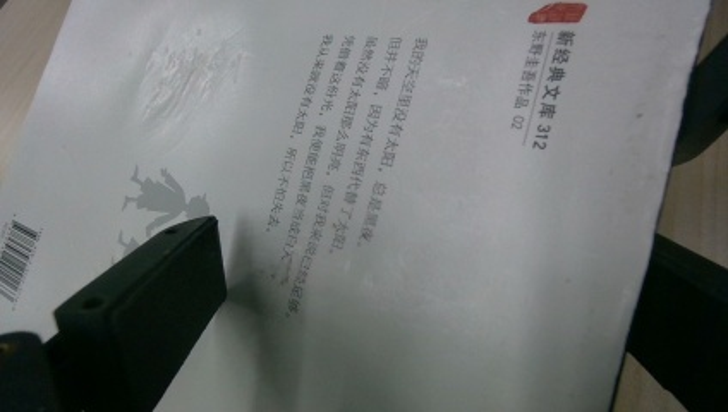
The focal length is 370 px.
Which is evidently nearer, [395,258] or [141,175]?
[395,258]

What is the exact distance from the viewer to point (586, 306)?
2.67 inches

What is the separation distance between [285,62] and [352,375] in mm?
88

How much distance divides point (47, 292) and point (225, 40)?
0.350 ft

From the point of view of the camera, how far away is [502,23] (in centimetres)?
8.8

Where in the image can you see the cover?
(387,129)

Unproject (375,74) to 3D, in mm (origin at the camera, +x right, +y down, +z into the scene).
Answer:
(3, -35, 98)

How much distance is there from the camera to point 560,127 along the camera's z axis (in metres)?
0.076

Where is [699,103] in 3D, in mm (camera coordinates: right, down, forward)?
(68, -21, 75)

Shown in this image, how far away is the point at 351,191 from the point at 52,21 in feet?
1.288

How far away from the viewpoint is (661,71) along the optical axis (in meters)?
0.073

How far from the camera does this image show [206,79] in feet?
0.370

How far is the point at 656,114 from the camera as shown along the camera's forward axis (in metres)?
0.070

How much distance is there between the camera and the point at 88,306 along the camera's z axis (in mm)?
57

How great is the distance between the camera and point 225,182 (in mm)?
103

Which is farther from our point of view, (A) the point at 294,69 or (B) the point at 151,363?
(A) the point at 294,69

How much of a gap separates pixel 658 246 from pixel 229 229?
0.094 m

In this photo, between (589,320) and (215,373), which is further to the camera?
(215,373)
